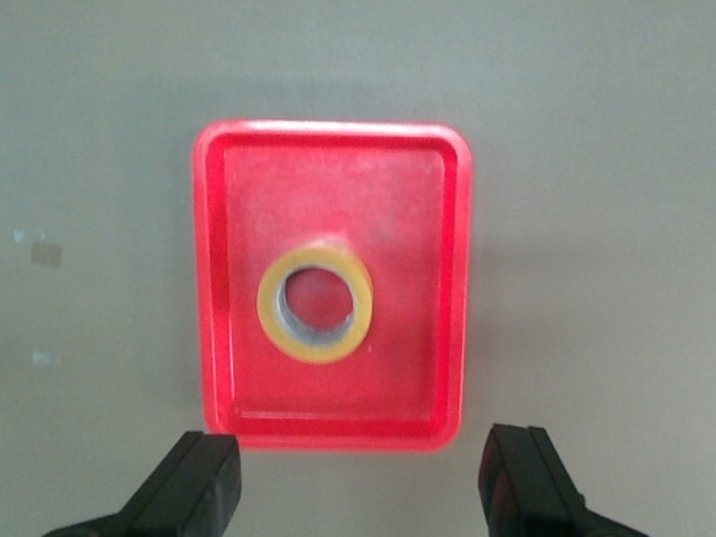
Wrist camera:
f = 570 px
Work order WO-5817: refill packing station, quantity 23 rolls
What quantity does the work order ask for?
23 rolls
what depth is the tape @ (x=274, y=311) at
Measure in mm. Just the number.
551
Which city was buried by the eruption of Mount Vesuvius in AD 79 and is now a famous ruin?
Pompeii was buried by the eruption of Mount Vesuvius in AD 79.
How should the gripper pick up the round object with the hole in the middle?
Grip it gently across its outer edge, or put one finger in the hole and pinch the ring from both sides.
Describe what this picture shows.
A roll of yellowish tape lies in a red rectangular tray on a plain grey surface, with two black gripper fingers at the bottom edge.
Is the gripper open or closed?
The gripper is open, with its two black fingers spread wide apart.
